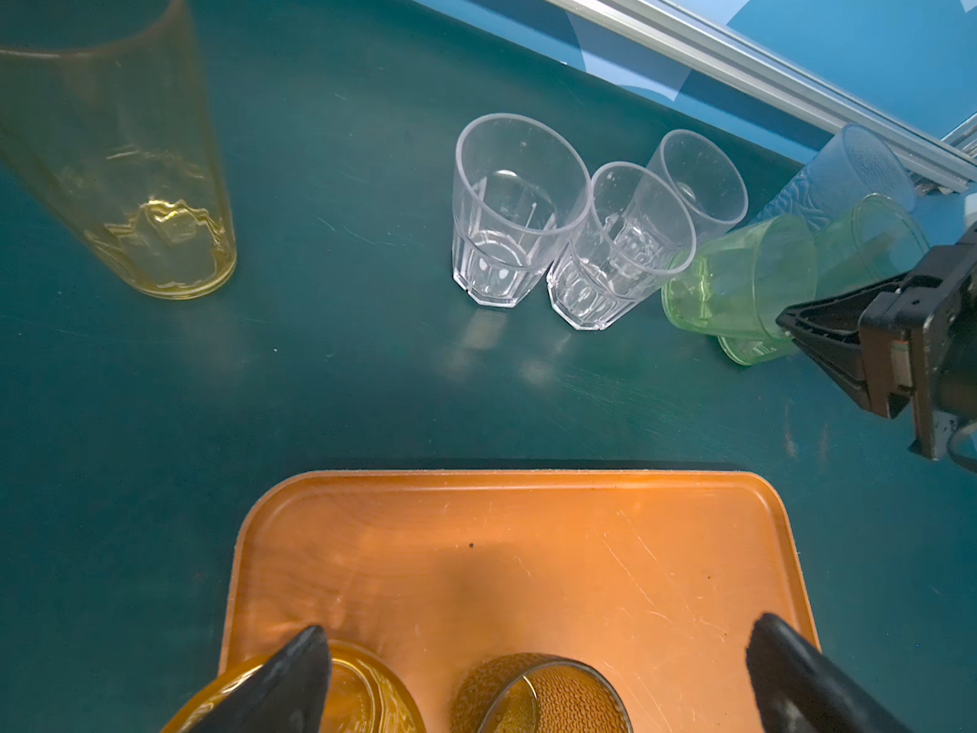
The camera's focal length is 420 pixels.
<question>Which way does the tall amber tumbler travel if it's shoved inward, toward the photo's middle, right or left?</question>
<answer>right</answer>
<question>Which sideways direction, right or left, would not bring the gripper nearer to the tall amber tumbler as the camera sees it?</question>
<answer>right</answer>
